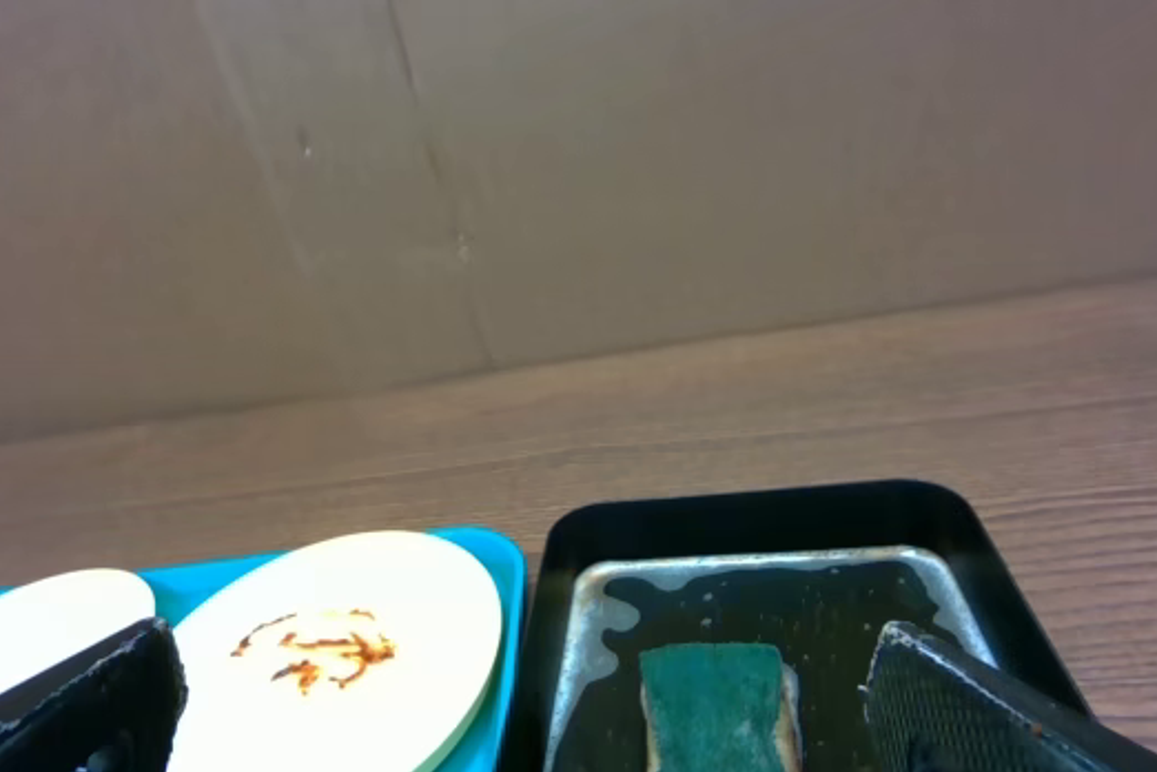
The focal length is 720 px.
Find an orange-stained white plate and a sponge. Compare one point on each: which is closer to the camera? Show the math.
Orange-stained white plate: at (289, 735), depth ≈ 32.3 cm
Sponge: at (717, 686), depth ≈ 26.7 cm
Depths: 26.7 < 32.3
Closer: sponge
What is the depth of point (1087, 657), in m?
0.275
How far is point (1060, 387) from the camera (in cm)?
43.5
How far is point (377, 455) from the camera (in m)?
0.564
